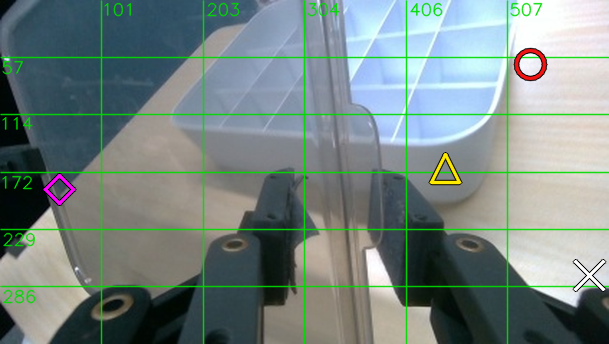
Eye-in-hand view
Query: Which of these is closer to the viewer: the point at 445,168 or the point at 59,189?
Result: point at 445,168
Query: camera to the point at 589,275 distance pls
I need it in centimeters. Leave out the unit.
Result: 18.4
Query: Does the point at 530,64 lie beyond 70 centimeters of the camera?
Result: no
